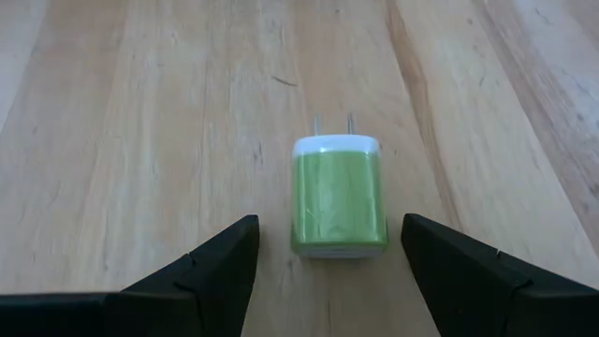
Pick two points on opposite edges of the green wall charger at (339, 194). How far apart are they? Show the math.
True span ~ 2.6 cm
Opposite edges: (293, 194), (381, 194)
Span in the image = 381 - 293 = 88 px
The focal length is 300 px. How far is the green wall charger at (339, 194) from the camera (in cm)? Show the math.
Distance from the camera = focal length * true span / span in the image = 300 * 2.6 / 88 = 8.9 cm
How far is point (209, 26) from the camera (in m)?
0.16
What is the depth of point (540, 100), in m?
0.13
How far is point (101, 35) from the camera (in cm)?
16.0
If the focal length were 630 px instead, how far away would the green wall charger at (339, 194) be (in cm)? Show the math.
Distance from the camera = focal length * true span / span in the image = 630 * 2.6 / 88 = 18.6 cm
